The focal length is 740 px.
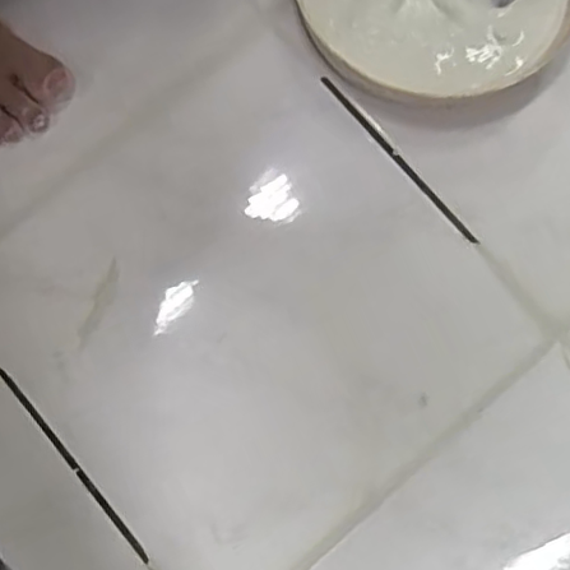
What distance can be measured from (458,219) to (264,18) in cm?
20.0

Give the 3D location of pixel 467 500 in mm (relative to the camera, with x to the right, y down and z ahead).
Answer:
(117, 138, 492)

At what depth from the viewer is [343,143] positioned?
52.2 cm

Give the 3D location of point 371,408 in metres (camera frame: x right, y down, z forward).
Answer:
(0.057, 0.081, 0.503)

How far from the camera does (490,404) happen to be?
19.61 inches

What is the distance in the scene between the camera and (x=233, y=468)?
1.639 ft

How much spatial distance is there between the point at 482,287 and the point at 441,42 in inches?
6.79

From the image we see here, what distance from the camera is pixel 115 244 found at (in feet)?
1.680

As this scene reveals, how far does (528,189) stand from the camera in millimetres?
510

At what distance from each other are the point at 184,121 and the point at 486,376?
272mm

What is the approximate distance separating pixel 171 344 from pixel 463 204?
8.73 inches

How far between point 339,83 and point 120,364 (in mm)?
248

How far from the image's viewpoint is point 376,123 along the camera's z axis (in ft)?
1.713

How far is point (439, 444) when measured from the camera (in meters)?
0.498

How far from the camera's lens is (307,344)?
51.0 cm

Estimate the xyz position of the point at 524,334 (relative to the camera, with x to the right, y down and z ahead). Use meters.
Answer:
(0.159, 0.032, 0.500)

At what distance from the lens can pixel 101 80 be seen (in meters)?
0.523
